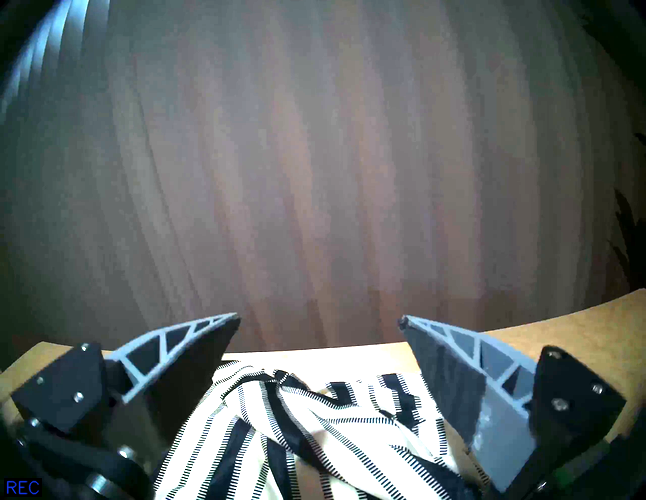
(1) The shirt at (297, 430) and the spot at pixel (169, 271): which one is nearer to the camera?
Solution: the shirt at (297, 430)
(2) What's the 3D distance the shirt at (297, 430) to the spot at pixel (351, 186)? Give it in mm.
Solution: about 640 millimeters
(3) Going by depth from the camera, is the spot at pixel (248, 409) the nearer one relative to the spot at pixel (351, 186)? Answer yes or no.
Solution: yes
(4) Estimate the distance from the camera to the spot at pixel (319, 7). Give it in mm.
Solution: about 571 millimeters
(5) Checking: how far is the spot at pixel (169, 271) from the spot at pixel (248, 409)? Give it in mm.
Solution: about 919 millimeters
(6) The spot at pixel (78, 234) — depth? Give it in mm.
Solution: about 970 millimeters
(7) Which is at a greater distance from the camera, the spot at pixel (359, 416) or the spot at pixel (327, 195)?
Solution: the spot at pixel (327, 195)
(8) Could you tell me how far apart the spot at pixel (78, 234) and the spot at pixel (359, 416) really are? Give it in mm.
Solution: about 1430 millimeters
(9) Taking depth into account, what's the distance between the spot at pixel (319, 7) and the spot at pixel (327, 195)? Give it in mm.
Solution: about 535 millimeters
